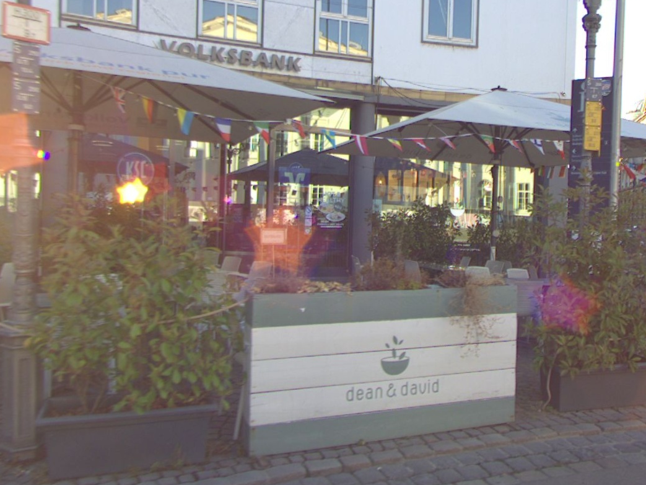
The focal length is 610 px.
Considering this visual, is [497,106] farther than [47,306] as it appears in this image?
Yes

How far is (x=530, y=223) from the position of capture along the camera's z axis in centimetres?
1018

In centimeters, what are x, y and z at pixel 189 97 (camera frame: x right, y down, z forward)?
(-172, -182, 807)

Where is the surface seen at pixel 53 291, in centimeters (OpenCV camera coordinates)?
(-153, 26, 364)

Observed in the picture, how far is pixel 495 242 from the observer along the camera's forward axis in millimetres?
9084

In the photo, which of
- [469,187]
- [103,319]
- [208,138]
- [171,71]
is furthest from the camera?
[469,187]

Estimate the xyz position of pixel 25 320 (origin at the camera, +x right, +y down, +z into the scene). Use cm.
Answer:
(-174, 44, 376)

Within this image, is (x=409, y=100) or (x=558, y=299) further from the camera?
(x=409, y=100)

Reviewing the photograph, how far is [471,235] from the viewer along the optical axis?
34.0 feet

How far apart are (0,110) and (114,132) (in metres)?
1.44

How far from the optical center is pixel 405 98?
1300cm

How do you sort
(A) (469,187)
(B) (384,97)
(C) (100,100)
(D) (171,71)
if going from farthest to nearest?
1. (A) (469,187)
2. (B) (384,97)
3. (C) (100,100)
4. (D) (171,71)

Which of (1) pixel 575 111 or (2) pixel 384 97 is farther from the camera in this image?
(2) pixel 384 97

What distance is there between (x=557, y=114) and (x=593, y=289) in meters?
3.53

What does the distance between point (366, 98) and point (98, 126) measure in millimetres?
5806

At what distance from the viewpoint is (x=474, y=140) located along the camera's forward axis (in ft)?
34.6

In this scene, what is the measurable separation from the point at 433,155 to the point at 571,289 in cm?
668

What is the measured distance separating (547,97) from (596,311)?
15.5ft

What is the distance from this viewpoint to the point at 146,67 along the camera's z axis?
5326 millimetres

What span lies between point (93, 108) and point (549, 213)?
6282mm

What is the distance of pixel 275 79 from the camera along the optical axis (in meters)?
5.85

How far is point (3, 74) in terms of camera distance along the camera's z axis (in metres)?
7.61

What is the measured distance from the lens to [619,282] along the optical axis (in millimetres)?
4585
